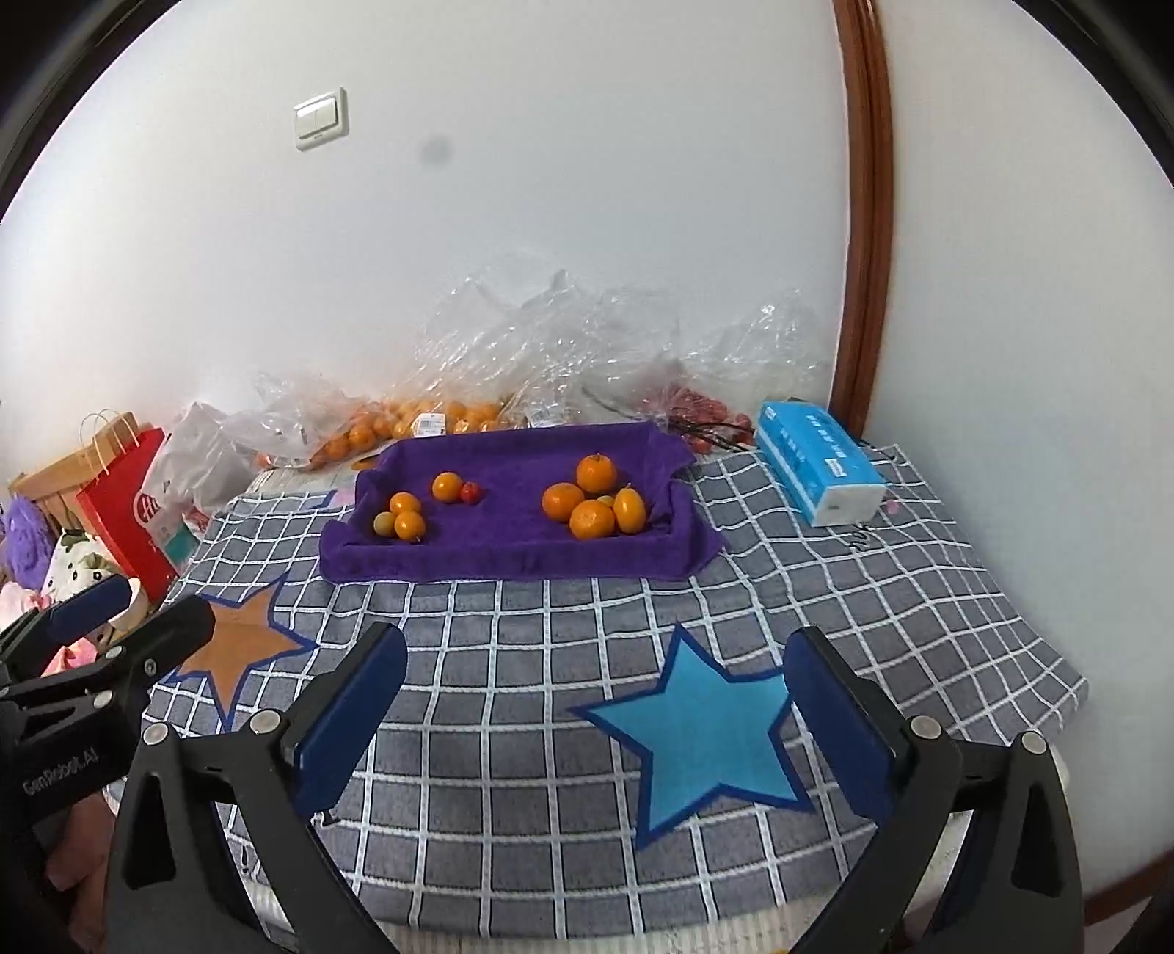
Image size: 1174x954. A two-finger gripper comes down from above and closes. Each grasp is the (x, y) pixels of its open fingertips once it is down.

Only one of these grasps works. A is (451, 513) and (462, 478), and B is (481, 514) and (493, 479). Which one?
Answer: A

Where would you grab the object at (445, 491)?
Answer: [[448, 513], [464, 478]]

